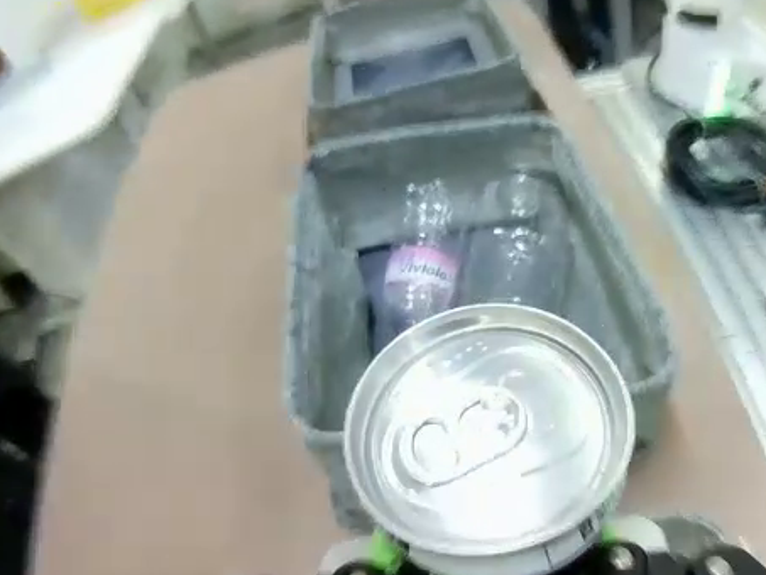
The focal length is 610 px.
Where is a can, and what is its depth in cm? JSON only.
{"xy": [491, 423], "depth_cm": 11.0}
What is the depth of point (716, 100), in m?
0.747
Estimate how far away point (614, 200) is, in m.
0.535
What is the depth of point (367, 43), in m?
0.765
